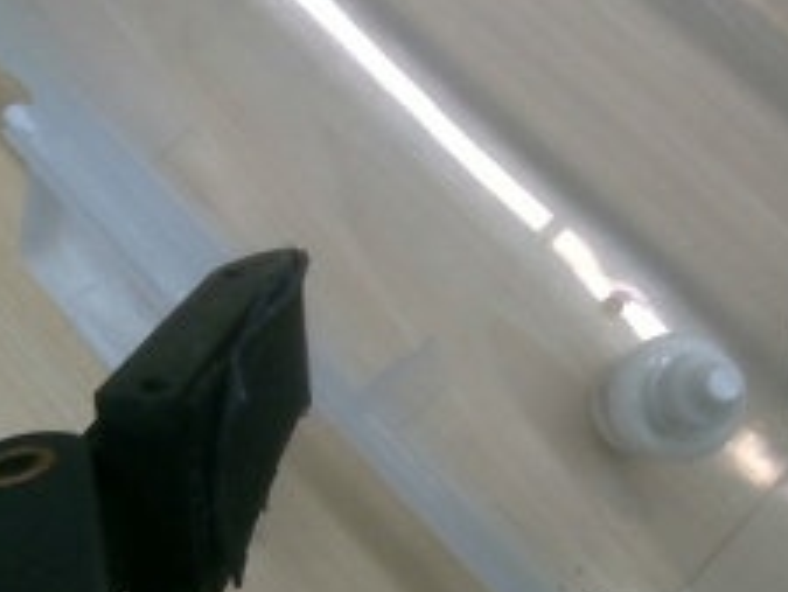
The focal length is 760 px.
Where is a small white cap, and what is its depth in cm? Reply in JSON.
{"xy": [663, 397], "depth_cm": 23.1}
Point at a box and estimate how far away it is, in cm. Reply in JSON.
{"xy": [474, 141], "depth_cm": 25.2}
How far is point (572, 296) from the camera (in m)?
0.240
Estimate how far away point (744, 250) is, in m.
0.243
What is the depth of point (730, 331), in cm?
23.7
